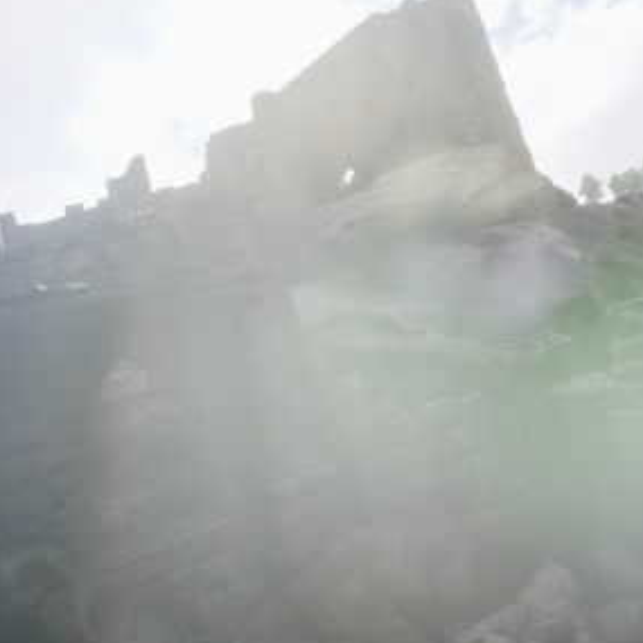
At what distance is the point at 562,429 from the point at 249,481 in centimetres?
523

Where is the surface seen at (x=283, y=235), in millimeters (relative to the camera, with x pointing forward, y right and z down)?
(26366, -1185, -3179)

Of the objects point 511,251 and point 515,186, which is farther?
point 515,186

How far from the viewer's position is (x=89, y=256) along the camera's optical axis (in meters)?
12.5

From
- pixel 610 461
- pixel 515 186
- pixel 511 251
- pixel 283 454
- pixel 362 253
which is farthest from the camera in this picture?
pixel 515 186

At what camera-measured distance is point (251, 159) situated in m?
26.7

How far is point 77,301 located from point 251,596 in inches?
228

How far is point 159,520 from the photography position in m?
13.6

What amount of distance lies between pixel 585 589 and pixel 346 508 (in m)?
3.95

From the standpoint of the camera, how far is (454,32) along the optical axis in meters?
29.4

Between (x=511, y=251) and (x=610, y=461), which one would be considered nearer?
(x=610, y=461)

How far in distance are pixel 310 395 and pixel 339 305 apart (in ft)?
17.6

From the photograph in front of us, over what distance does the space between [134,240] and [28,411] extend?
2965 mm

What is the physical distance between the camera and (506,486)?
495 inches

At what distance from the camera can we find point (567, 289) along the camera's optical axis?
1754 centimetres

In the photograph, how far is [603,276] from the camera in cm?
1865

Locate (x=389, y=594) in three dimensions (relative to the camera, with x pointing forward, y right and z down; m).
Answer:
(10.80, 1.07, 3.78)

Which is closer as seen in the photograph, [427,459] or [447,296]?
[427,459]

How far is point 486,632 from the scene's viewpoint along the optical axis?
31.4 ft

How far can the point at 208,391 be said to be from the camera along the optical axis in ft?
40.6

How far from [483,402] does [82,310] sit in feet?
23.5

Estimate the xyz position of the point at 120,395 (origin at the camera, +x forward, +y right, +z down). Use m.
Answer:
(15.38, -3.70, 1.31)

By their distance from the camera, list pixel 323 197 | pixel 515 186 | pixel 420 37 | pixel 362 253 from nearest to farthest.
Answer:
1. pixel 362 253
2. pixel 515 186
3. pixel 323 197
4. pixel 420 37
